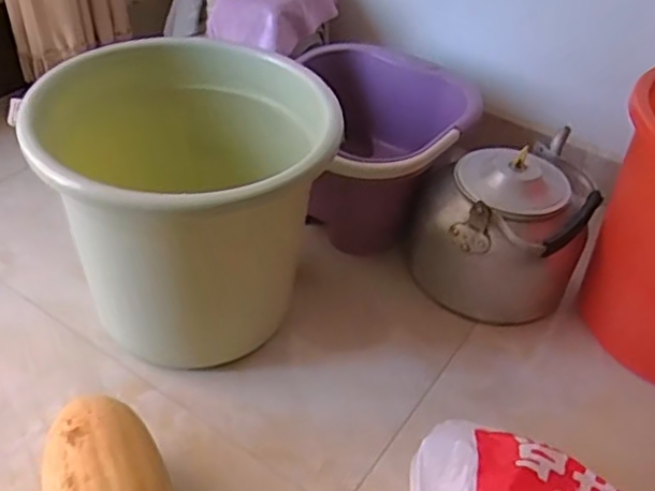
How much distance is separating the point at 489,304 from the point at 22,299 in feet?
2.16

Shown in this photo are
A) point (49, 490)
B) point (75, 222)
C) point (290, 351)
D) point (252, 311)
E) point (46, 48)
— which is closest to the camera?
point (49, 490)

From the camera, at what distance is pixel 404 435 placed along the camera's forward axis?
834 mm

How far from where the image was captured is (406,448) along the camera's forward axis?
2.701 ft

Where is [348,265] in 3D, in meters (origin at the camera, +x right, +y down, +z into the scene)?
(0.033, 0.031, 1.059)

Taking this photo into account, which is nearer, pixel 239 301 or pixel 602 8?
pixel 239 301

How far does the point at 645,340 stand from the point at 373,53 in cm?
65.5

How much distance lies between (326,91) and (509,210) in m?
0.30

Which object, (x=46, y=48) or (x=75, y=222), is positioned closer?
(x=75, y=222)

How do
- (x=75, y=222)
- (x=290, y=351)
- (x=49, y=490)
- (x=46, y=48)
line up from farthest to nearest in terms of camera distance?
(x=46, y=48), (x=290, y=351), (x=75, y=222), (x=49, y=490)

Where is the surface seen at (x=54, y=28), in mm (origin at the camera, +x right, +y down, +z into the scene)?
(-486, -387, 1208)

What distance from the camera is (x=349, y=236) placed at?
1.06m

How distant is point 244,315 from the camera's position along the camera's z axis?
86.3 centimetres

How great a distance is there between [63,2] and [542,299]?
3.114 ft

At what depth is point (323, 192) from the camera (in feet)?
3.43

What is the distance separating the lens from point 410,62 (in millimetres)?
1195

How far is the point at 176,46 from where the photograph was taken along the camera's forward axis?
86.2cm

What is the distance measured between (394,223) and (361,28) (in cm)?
53.8

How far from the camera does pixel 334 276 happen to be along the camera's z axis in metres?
1.06

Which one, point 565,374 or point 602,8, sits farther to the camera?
point 602,8

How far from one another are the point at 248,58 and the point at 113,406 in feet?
1.48

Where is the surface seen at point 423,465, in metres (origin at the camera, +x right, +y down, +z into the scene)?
(0.105, 0.240, 0.738)

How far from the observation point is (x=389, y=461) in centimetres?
81.0
